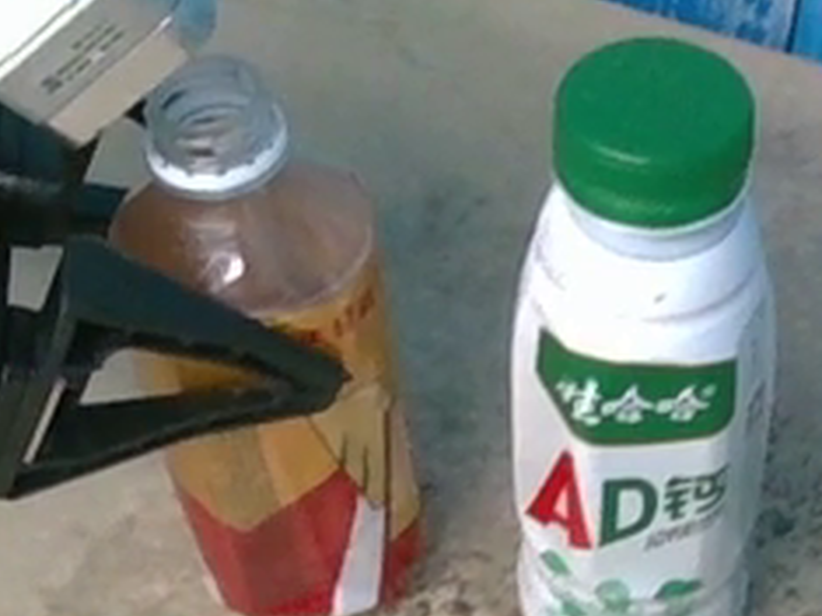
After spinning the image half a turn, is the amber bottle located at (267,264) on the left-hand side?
no

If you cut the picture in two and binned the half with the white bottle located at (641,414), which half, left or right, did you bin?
right

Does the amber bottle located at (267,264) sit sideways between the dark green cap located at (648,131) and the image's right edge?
no

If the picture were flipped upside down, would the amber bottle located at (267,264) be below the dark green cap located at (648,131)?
no

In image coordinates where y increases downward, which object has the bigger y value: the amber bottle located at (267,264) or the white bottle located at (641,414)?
the white bottle

